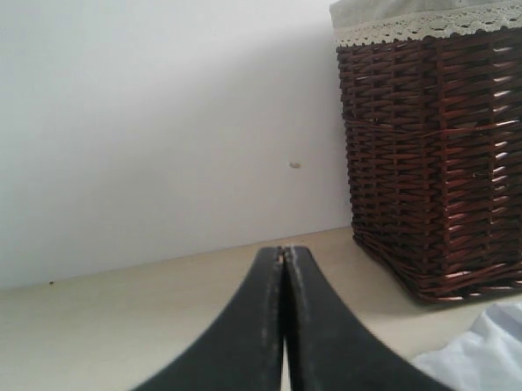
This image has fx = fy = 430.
Query: Sweeping your eyes across from the right edge, would the basket at x=453, y=107 be seen after or before the midpoint?
Result: before
Query: Looking at this photo's reflection in a mirror, which side of the picture is the basket at x=453, y=107 on, right or left?
Result: left
